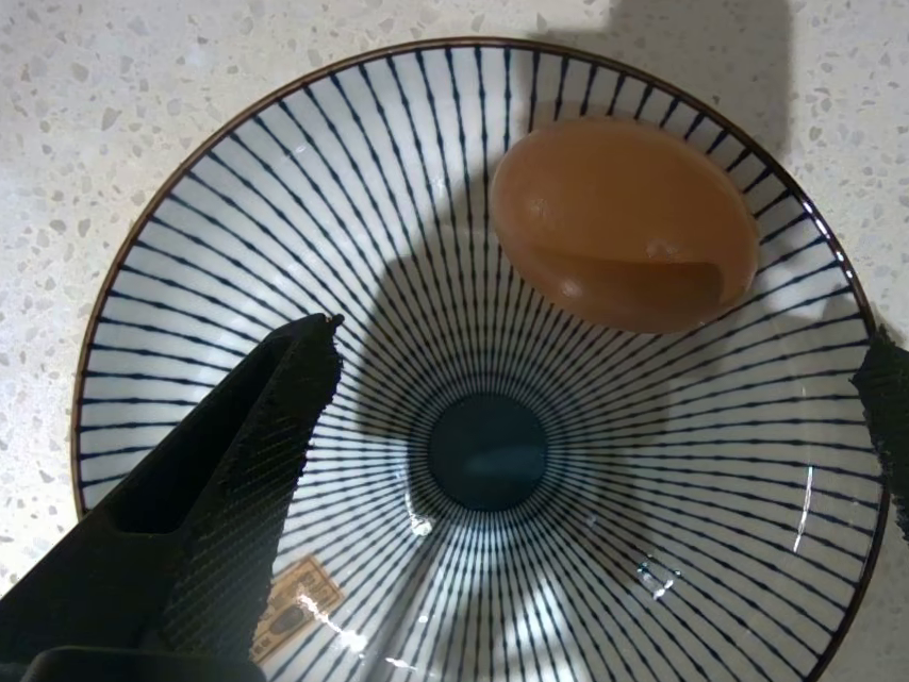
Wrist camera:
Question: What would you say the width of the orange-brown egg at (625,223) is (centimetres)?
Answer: 5.8 centimetres

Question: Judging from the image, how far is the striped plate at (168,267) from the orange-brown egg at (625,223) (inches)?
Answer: 4.0 inches

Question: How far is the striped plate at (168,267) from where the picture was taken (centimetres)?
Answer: 15.3 centimetres

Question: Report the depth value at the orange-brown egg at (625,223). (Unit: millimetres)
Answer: 138 millimetres

